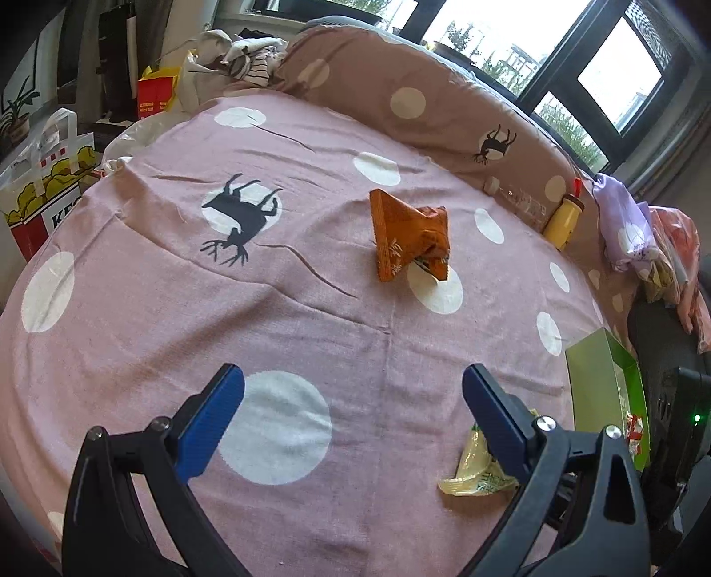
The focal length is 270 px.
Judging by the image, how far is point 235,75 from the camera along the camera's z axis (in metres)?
0.350

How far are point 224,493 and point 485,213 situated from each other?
0.471 m

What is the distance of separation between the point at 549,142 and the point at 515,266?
408mm

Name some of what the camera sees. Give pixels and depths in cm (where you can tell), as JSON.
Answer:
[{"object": "brown dotted pillow", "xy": [400, 88], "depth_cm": 41.5}, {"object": "pink dotted bedspread", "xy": [311, 319], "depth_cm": 18.7}, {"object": "crumpled orange snack bag", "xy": [411, 235], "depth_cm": 22.3}, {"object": "green open box", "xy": [609, 381]}, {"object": "yellow bottle", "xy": [564, 217], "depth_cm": 49.1}]

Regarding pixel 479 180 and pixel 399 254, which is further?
pixel 479 180

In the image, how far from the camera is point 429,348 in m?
0.216

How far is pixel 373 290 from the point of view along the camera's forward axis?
0.225 meters

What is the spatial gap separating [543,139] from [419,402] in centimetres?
64.5

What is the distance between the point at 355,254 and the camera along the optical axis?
0.237 m

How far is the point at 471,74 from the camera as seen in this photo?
440 millimetres

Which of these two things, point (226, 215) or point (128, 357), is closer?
point (128, 357)

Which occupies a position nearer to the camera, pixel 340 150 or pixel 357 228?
pixel 357 228

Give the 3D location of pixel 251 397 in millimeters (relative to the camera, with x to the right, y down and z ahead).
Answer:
(-61, 62, 142)

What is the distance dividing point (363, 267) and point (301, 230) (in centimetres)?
6.2

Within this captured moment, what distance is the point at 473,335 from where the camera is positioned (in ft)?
0.799

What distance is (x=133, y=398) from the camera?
10.6cm

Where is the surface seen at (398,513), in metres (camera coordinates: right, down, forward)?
(0.027, 0.142, 0.129)

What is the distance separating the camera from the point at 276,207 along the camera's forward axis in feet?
0.750
